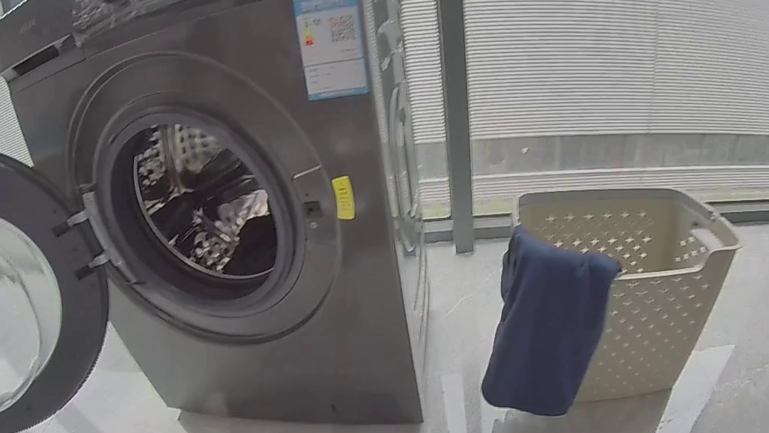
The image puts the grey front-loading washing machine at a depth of 15.5in.
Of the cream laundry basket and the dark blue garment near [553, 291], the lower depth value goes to the dark blue garment.
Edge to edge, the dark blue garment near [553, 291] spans 6.0in.
